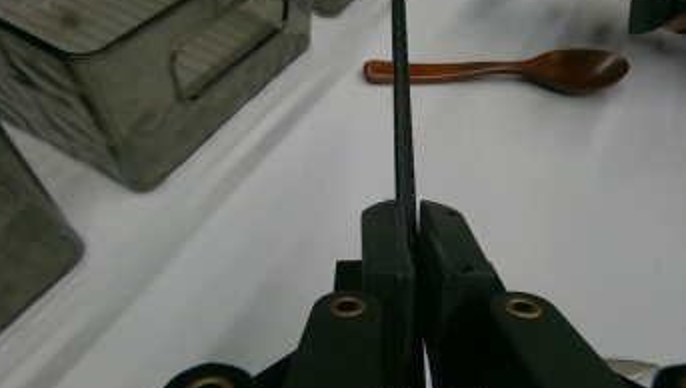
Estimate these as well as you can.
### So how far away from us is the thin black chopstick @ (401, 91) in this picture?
The camera is 15.1 centimetres from the thin black chopstick @ (401, 91).

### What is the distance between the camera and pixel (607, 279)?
About 20.6 centimetres from the camera.

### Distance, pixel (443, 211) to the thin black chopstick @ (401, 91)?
Looks like 6.5 centimetres.

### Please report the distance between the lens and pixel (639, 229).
Roughly 22.6 centimetres.

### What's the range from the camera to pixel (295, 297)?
Close to 18.7 centimetres.

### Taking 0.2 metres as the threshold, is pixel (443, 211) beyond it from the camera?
No

